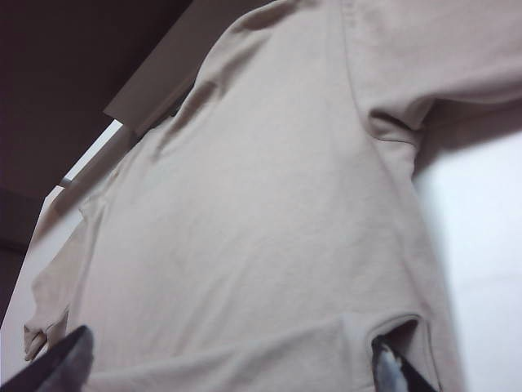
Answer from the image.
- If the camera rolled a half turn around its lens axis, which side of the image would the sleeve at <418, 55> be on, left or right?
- Left
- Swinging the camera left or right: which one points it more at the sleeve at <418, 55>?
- Right
